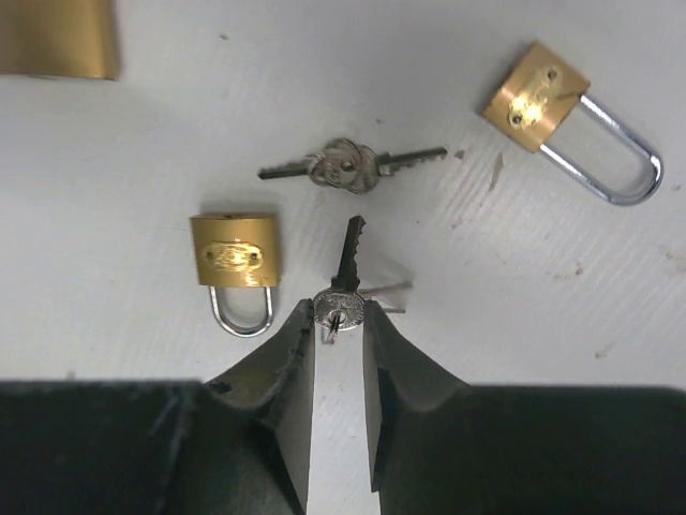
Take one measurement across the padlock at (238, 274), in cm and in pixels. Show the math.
True size ≈ 3.7 cm
Edge pixels: (198, 278), (279, 271)
Apparent size = √((279 - 198)² + (278 - 271)²) = 81 px
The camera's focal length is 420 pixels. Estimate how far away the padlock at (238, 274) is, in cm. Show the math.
Distance = focal length × true size / apparent size = 420 × 3.7 / 81 = 19.2 cm
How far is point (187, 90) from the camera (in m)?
0.170
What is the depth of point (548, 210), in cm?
17.1
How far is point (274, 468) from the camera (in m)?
0.060
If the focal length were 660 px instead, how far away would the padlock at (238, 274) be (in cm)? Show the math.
Distance = focal length × true size / apparent size = 660 × 3.7 / 81 = 30.1 cm
